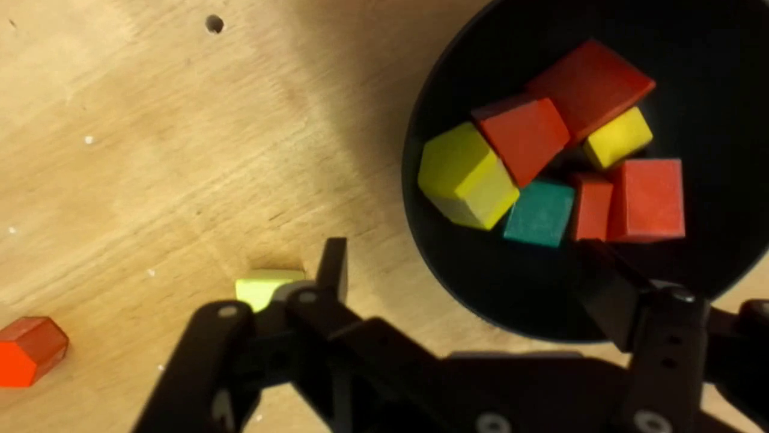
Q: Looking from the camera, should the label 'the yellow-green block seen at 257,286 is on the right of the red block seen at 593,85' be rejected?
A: Yes
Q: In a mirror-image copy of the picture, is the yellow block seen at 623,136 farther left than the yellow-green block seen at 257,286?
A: Yes
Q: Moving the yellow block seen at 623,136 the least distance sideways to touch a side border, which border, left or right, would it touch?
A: Right
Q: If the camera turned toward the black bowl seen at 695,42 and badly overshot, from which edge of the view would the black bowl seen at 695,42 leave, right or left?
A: Left
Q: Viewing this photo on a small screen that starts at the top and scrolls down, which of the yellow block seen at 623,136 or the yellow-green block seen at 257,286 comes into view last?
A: The yellow-green block
